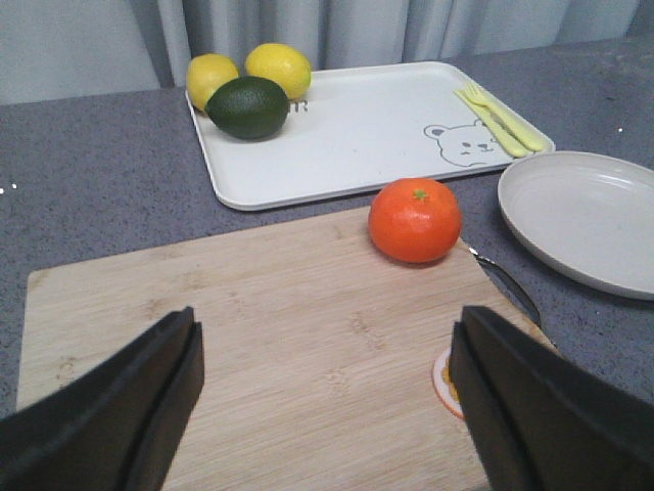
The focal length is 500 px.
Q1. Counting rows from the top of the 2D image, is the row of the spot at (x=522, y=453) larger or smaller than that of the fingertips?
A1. Larger.

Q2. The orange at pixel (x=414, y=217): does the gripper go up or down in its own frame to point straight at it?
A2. Down.

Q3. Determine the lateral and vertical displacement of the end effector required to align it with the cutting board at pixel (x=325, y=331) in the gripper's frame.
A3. 0.2 cm right and 11.5 cm down.

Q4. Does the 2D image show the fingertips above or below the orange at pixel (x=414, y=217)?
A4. Below.

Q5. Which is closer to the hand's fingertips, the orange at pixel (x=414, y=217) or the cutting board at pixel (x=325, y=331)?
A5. The cutting board.

